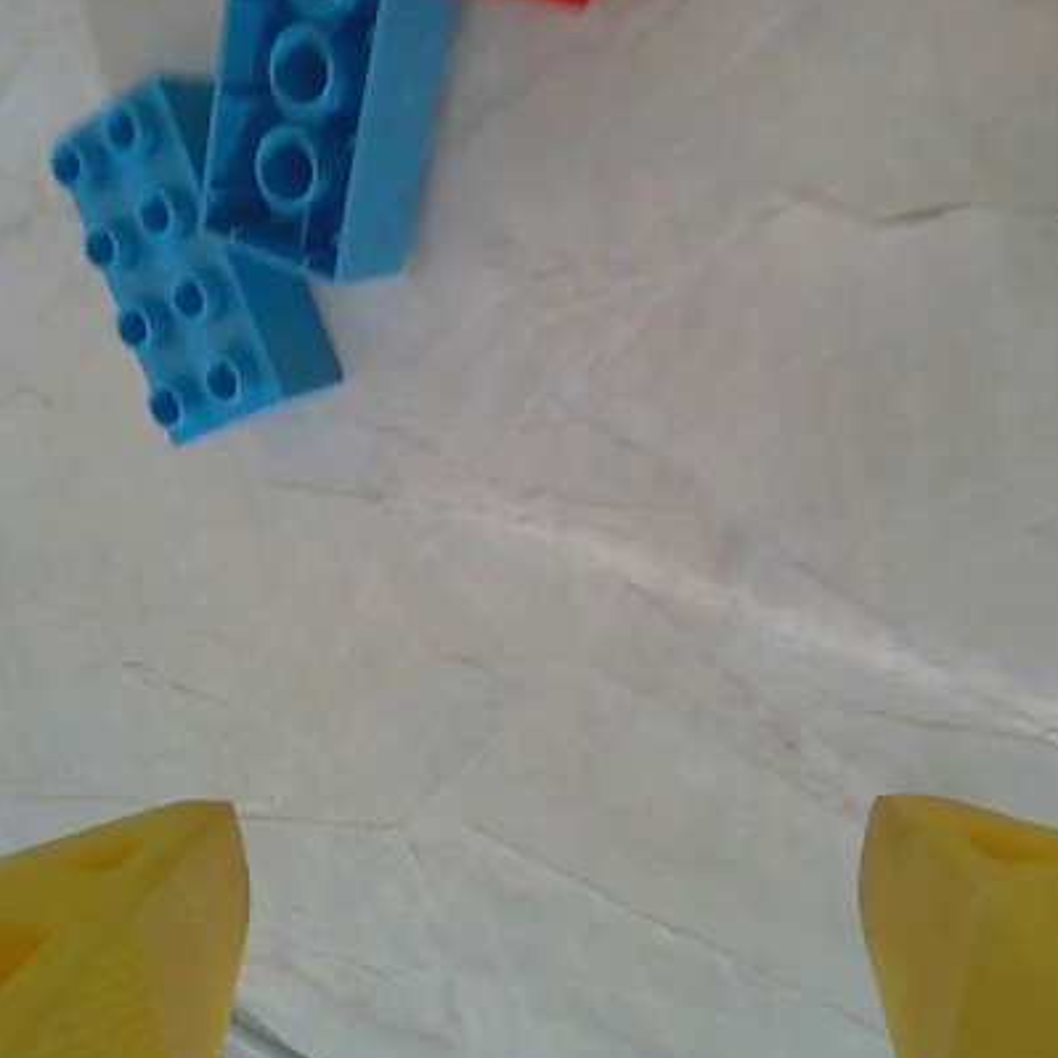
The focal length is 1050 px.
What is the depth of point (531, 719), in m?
0.21
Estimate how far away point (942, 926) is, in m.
0.08
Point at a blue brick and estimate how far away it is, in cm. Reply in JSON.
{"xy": [224, 335], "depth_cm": 19.3}
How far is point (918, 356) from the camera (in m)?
0.16
